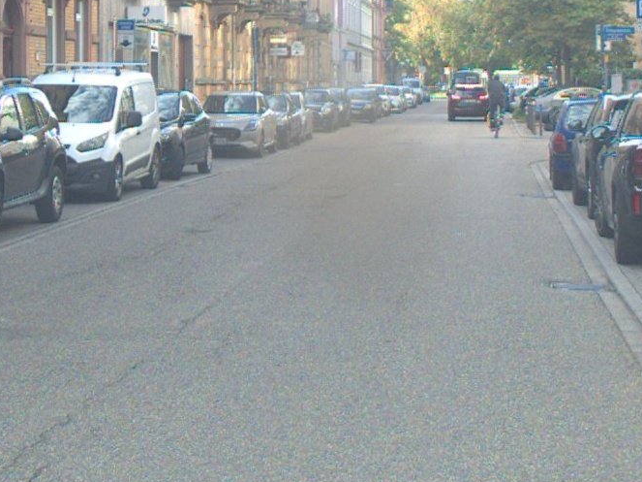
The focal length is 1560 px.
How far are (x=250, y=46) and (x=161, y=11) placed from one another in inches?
920

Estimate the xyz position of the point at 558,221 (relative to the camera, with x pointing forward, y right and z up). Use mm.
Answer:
(19197, 2831, 230)

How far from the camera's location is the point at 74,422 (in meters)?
7.55

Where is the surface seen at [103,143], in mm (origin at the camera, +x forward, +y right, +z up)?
(21836, -3060, 1304)

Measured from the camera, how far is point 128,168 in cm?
2264

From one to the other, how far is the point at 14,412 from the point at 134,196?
15.2 m

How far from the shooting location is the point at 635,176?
1458cm

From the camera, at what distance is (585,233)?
18.0 meters

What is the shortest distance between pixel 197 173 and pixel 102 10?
40.6 ft

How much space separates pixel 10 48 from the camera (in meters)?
33.6

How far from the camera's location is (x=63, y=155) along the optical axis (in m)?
19.0

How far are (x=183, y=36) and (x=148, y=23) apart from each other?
9869 mm

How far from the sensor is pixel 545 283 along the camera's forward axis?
44.2 feet

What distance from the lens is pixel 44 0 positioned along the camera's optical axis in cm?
3486

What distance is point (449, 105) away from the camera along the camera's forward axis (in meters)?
71.3

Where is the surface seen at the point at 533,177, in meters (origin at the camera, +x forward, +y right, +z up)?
(28.08, 3.72, 1.07)

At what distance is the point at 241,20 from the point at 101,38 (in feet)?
73.8
